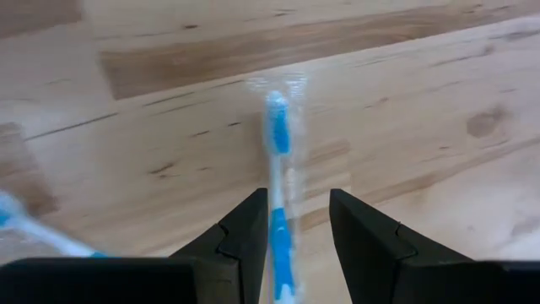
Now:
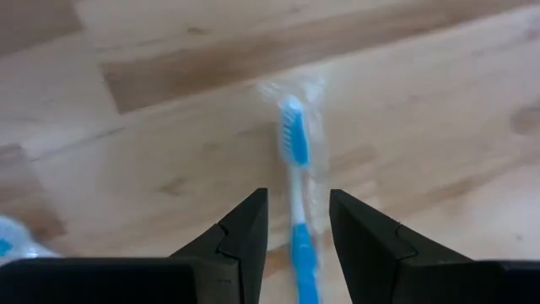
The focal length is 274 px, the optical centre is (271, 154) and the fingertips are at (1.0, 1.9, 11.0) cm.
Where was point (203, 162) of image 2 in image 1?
[191, 149]
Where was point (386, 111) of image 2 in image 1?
[360, 110]
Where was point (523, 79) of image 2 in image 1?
[480, 89]
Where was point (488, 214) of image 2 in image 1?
[446, 207]
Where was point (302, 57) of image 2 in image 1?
[287, 56]
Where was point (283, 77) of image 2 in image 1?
[268, 74]
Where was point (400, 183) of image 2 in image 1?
[370, 175]
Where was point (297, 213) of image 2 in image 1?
[276, 198]
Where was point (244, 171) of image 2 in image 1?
[229, 158]
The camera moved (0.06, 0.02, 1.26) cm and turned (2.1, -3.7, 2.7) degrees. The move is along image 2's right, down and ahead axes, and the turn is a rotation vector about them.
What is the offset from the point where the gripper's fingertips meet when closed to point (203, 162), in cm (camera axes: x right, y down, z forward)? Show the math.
Same point in image 1: (191, 149)
Lens distortion: small
With the camera's turn undone = (191, 149) rotated by (-2.1, 3.7, -2.7) degrees = (210, 162)
Disparity in x = 210 - 203 = 7 px, too small to triangulate
Depth ≈ 12.6 cm
Right of the camera = (x - centre x) · depth / focal length = (203 - 271) · 12.6 / 274 = -3.1 cm
Down from the camera = (y - centre y) · depth / focal length = (162 - 154) · 12.6 / 274 = 0.4 cm
Offset = (right, down, depth) - fingertips = (-3.1, 0.4, 12.6) - (1.0, 1.9, 11.0) = (-4.1, -1.5, 1.6) cm
Would the fingertips close on that exact spot? no
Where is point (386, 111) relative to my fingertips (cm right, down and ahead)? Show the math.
Same point in image 1: (360, 110)
Lens distortion: small
With the camera's turn undone = (360, 110) rotated by (-2.1, 3.7, -2.7) degrees = (377, 115)
Disparity in x = 377 - 386 = -9 px, too small to triangulate
Depth ≈ 14.4 cm
Right of the camera = (x - centre x) · depth / focal length = (386 - 271) · 14.4 / 274 = 6.0 cm
Down from the camera = (y - centre y) · depth / focal length = (111 - 154) · 14.4 / 274 = -2.3 cm
Offset = (right, down, depth) - fingertips = (6.0, -2.3, 14.4) - (1.0, 1.9, 11.0) = (5.0, -4.2, 3.4) cm
Would the fingertips close on that exact spot? no
